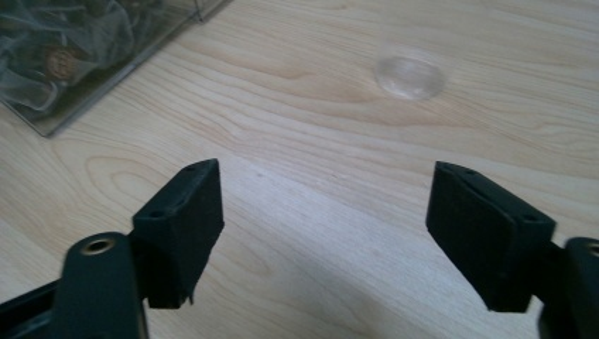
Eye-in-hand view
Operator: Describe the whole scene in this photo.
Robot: Two black gripper fingers reach in from the lower left and lower right over a light wood-grain surface. A see-through container holding crumpled, filmy material is partly visible at the upper left, and a clear, cup-like object stands near the top right. The surface between the fingers is empty.
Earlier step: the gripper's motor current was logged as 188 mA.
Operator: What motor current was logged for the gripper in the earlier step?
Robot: The logged motor current was 188 mA.
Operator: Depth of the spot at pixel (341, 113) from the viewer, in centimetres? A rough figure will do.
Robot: 19
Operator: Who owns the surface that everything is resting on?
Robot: Can't tell from the photo.
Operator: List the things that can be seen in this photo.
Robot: A pair of black gripper fingers, a see-through container with filmy contents, a clear cup-like object and a wood-grain surface.
